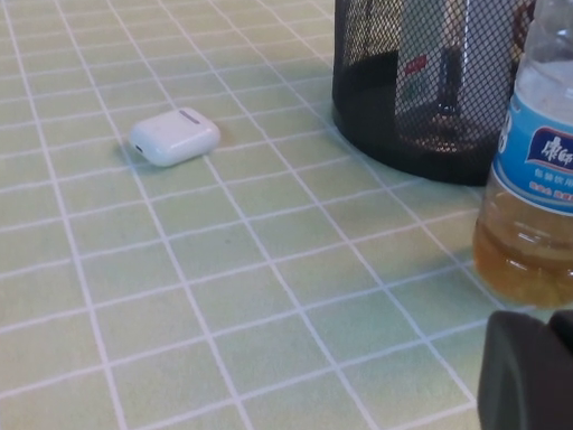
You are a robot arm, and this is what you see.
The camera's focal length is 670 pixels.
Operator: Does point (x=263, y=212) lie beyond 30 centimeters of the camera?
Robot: Yes.
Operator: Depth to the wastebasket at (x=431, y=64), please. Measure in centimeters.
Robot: Approximately 41.4 centimeters.
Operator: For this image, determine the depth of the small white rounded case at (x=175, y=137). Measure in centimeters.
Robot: Approximately 43.7 centimeters.
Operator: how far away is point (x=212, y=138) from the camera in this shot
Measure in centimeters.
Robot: Approximately 44.9 centimeters.
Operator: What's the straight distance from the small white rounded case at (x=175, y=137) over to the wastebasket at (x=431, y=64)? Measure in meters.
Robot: Approximately 0.167 meters.
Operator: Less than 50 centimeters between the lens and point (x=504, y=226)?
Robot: Yes.
